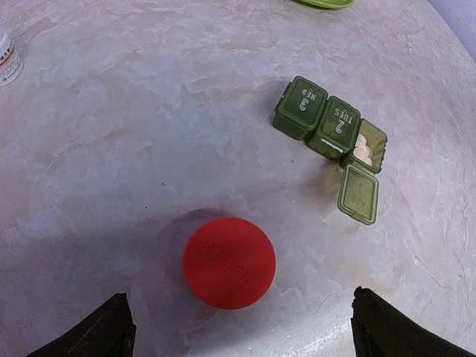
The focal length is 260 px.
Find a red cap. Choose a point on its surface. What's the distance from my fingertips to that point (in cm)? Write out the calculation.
Where the fingertips would meet: pixel (241, 308), depth ~ 9.4 cm
Red cap: pixel (229, 262), depth ~ 13.6 cm
Forward = object depth - fingertip depth = 13.6 - 9.4 = 4.2 cm
Right of the fingertips ~ -0.6 cm
Down from the fingertips ~ -0.6 cm
Straight-line distance = sqrt(forward**2 + right**2 + down**2) = sqrt(4.2**2 + (-0.6)**2 + (-0.6)**2) = 4.3 cm
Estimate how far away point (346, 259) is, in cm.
16.9
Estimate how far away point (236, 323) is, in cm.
14.1
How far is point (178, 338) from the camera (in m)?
0.131
